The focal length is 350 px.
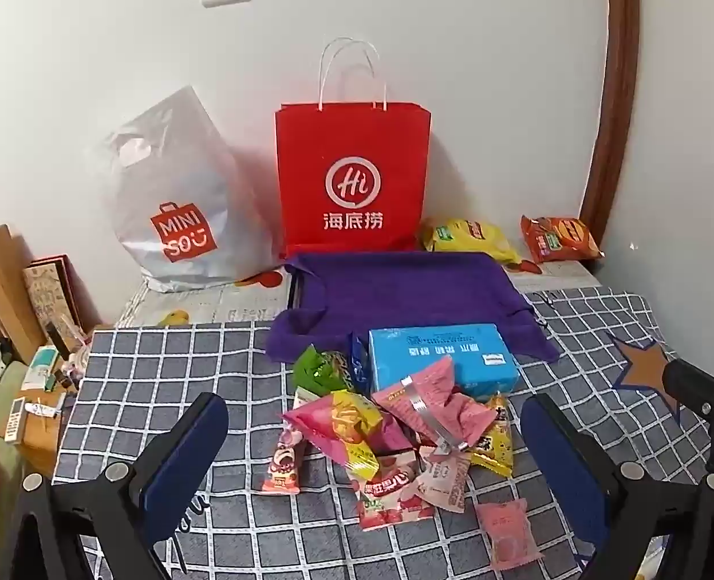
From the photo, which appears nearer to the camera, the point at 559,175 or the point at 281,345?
the point at 281,345

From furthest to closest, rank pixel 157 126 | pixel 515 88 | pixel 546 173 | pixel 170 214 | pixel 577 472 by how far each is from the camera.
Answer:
pixel 546 173, pixel 515 88, pixel 170 214, pixel 157 126, pixel 577 472

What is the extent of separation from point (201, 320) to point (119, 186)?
0.240 m

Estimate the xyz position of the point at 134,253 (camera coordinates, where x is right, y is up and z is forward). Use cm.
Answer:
(-36.9, 6.1, 49.7)

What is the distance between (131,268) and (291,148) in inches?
18.99

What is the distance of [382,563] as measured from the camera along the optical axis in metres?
0.232

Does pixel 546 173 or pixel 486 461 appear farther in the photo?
pixel 546 173

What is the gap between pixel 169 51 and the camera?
447 mm

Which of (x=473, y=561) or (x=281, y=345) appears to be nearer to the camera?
(x=473, y=561)

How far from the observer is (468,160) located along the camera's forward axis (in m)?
0.636

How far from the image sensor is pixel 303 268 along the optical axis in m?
0.546

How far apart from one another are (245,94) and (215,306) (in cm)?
36.2

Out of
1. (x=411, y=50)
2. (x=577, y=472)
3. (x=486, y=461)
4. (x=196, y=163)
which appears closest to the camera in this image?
(x=577, y=472)

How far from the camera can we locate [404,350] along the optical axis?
0.366m

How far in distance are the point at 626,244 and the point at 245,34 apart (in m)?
0.878

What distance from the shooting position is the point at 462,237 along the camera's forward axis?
0.624m

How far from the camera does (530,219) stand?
0.715m

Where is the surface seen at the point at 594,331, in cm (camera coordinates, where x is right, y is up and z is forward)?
(37.5, -6.5, 46.4)

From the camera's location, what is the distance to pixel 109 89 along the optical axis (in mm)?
456

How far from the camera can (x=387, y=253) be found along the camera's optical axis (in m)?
0.583

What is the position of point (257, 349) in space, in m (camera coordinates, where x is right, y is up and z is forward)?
(-0.128, -0.076, 0.435)

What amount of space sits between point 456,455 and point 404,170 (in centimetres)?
40.4

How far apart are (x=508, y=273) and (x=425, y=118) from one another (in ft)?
1.043
